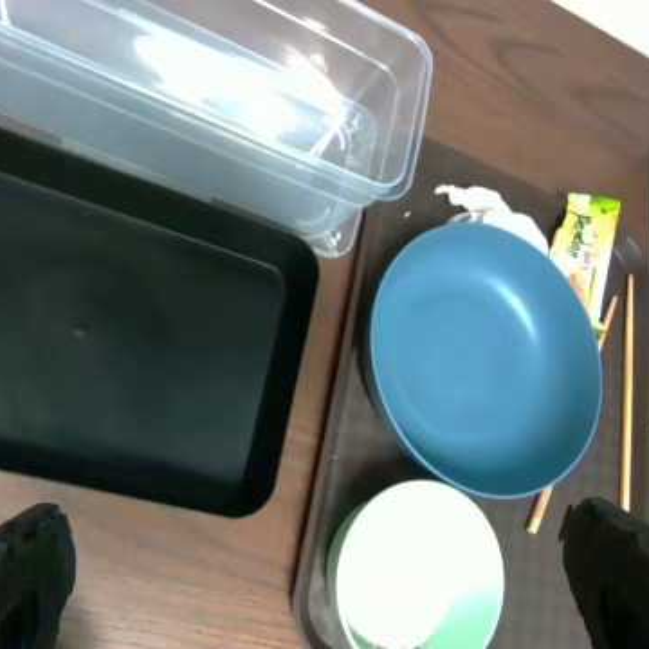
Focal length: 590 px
* **distance from fingertips to the white green-rimmed bowl at pixel column 415, row 577:** 33.7 cm
